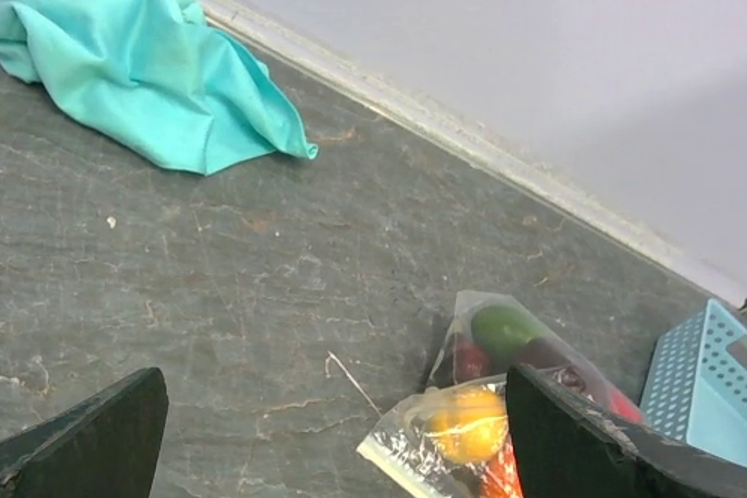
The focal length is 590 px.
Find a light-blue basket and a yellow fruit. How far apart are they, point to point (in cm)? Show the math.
Light-blue basket: pixel (717, 393), depth ≈ 76.0 cm
Yellow fruit: pixel (468, 431), depth ≈ 41.8 cm
Offset in the image plane ≈ 40.3 cm
Depth offset = 76.0 − 41.8 = 34.2 cm
Total distance = √(offset in the image plane² + depth offset²) = √(40.3² + 34.2²) = 52.9 cm
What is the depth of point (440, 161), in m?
0.74
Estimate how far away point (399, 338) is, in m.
0.54
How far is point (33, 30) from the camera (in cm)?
44.2
